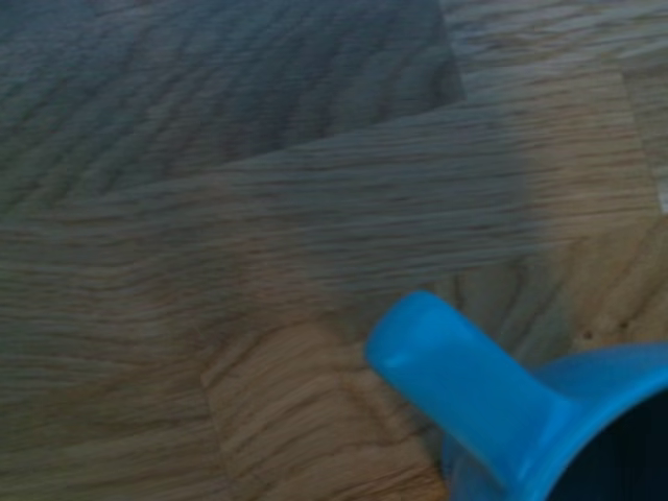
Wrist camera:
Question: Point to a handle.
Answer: (449, 371)

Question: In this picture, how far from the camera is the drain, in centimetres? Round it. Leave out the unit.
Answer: drain not visible

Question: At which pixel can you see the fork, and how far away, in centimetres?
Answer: fork not found

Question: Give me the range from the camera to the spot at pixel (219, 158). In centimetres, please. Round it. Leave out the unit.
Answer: 19

